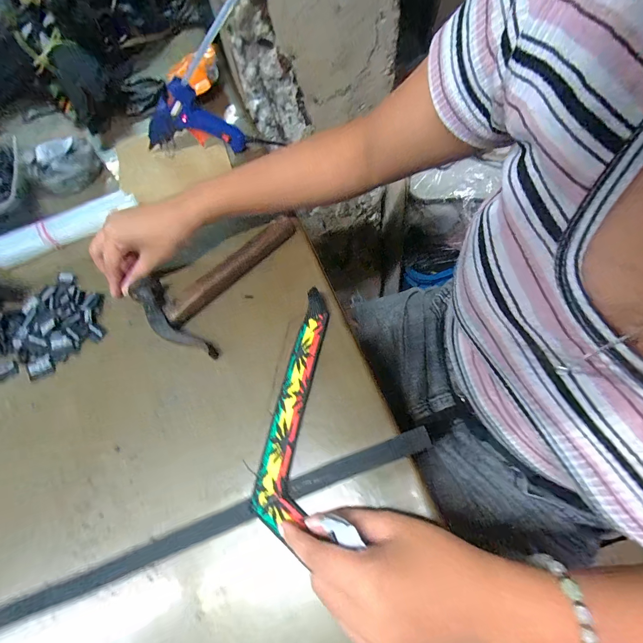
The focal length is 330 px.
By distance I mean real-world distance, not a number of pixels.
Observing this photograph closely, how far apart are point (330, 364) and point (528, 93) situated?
9.14 inches

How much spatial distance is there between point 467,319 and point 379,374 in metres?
0.210

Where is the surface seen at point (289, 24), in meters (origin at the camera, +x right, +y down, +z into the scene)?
(-0.036, -0.338, 0.372)

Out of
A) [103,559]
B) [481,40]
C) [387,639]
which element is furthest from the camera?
[103,559]

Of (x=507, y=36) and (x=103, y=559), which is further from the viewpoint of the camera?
(x=103, y=559)

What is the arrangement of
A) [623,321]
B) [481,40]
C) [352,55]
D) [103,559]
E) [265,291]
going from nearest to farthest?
[623,321] < [481,40] < [103,559] < [265,291] < [352,55]

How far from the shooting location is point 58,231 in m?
0.410

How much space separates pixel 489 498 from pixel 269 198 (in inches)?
15.77

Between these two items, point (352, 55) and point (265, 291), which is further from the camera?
point (352, 55)

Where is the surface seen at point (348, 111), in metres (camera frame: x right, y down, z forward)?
(0.039, -0.306, 0.477)

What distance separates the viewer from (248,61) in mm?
426

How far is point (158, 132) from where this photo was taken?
46.0cm

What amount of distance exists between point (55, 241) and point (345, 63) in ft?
1.428

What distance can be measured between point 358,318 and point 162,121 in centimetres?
38.3

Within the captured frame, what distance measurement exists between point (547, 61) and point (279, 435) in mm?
300

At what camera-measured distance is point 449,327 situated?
360 millimetres

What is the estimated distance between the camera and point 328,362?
30.4 centimetres

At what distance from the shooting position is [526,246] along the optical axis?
0.620 ft

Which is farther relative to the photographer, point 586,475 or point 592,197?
point 586,475

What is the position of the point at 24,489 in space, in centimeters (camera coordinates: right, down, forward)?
(-26.6, 15.1, 29.3)

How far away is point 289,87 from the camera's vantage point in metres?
0.432

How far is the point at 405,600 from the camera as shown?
182 mm

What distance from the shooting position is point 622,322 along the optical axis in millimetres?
155
